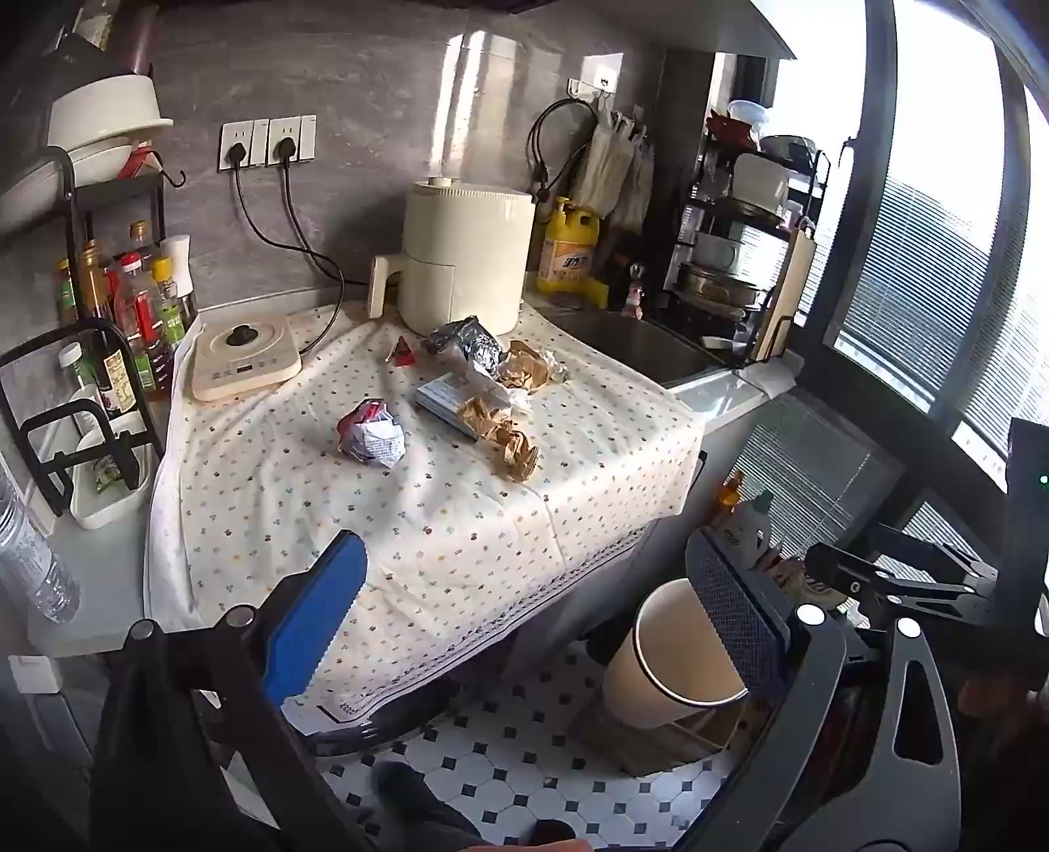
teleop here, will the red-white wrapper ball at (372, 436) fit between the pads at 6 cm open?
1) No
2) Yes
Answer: 1) No
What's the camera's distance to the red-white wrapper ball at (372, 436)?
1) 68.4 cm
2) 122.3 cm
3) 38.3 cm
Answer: 3) 38.3 cm
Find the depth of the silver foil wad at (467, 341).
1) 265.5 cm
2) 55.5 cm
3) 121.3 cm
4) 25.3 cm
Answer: 2) 55.5 cm
